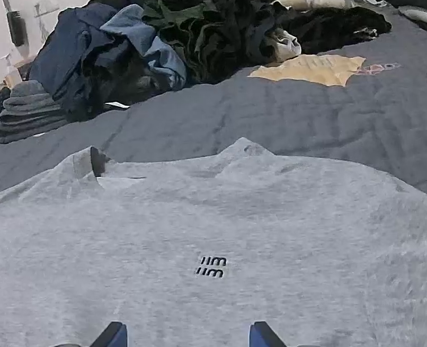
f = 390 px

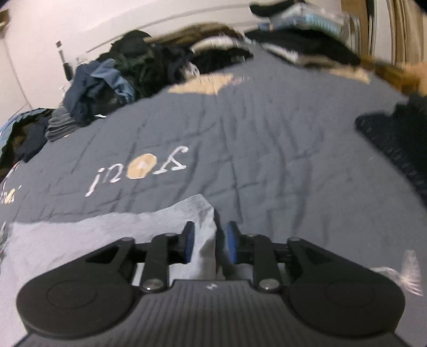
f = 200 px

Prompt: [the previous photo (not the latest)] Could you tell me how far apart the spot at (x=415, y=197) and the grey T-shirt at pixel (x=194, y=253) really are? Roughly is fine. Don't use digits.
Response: Seventeen centimetres.

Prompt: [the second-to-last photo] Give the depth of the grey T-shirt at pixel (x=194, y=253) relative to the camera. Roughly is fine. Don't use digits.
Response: Twenty-nine centimetres.

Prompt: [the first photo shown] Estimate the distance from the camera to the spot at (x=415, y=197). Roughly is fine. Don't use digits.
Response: Twenty-five centimetres.

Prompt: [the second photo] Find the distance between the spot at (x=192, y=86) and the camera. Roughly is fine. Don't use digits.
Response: Fifty-eight centimetres.

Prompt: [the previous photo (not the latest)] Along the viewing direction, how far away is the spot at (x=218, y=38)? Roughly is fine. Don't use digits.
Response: Seventy-three centimetres.

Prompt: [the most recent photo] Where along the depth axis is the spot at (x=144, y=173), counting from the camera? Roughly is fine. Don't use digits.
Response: Thirty-one centimetres.

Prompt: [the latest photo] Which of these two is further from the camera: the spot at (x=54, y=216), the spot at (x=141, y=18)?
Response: The spot at (x=141, y=18).

